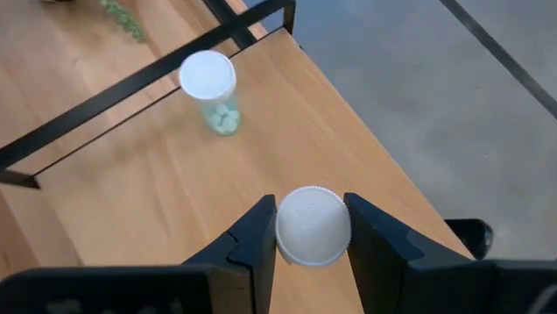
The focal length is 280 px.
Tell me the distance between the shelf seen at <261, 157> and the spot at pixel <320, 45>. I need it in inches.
The distance is about 50.4 inches.
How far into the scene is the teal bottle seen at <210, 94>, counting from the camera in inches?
Depth: 5.2 inches.
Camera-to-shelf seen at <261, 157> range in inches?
Close to 7.5 inches.
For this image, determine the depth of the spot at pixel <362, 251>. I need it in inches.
3.2 inches.
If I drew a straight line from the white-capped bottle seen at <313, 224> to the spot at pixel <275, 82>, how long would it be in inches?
5.3 inches or so.
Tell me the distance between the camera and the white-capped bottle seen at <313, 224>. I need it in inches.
Somewhere near 3.6 inches.
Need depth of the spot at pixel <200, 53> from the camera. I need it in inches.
I'd say 5.4 inches.
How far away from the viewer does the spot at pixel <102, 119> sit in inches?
It's 13.7 inches away.
